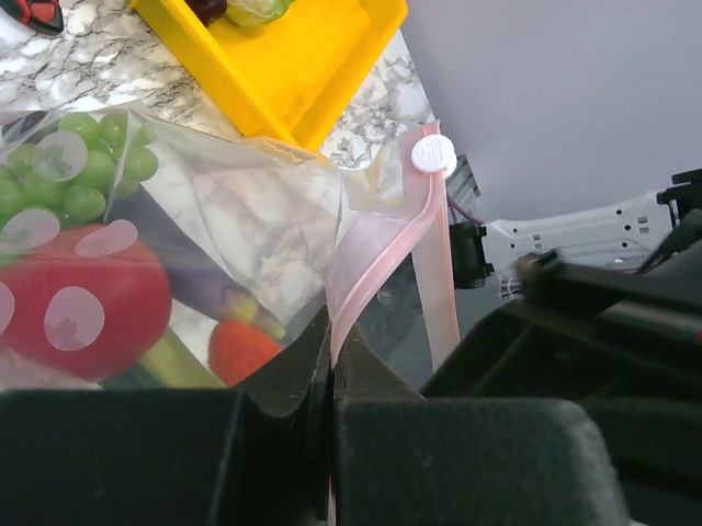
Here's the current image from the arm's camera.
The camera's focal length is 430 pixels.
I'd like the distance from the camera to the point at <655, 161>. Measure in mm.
691 millimeters.
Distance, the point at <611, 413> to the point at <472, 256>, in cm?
44.5 centimeters.
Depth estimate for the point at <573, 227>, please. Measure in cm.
46.8 centimeters.
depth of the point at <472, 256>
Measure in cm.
54.7 centimeters.
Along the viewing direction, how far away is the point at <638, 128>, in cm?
67.7 centimeters.
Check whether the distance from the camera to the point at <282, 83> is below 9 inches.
Nope.
